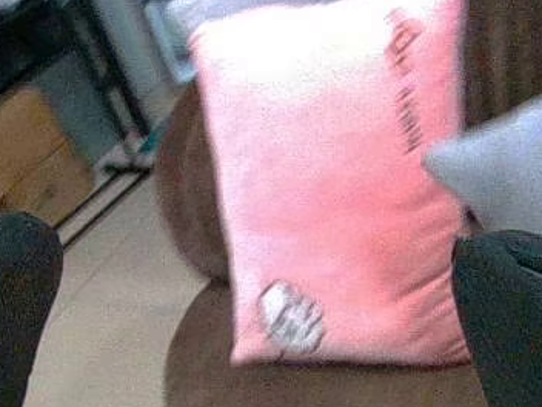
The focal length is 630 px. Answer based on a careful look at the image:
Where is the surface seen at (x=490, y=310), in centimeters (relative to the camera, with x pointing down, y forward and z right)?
(1.5, 9.4, 3.1)

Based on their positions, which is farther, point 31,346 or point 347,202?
point 347,202

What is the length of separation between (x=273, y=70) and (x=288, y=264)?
0.195 metres

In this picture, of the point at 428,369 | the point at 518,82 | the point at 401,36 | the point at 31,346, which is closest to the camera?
the point at 31,346

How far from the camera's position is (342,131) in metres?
0.599

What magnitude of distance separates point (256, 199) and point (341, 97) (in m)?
0.133

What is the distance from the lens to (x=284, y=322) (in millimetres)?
666

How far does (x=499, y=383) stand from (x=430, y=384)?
1.918 ft

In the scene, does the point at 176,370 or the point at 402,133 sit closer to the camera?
the point at 402,133

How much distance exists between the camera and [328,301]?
63.8cm

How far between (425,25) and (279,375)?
0.397m

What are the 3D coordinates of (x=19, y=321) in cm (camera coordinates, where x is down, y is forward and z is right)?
(1.6, 8.0, -3.3)

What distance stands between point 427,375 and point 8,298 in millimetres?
625

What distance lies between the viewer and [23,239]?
0.085 metres

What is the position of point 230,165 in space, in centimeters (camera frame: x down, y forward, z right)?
(-3.9, 65.5, -4.3)

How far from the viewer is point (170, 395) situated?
791 mm

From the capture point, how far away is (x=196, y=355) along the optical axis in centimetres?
80.8

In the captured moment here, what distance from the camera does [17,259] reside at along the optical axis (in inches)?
3.16

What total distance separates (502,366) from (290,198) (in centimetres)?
53.7

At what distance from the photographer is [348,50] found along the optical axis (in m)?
0.595

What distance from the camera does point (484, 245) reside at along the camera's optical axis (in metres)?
0.096

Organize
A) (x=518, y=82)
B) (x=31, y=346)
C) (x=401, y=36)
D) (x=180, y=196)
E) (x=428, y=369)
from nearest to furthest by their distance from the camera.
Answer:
1. (x=31, y=346)
2. (x=401, y=36)
3. (x=428, y=369)
4. (x=518, y=82)
5. (x=180, y=196)

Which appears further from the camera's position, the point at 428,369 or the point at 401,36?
the point at 428,369
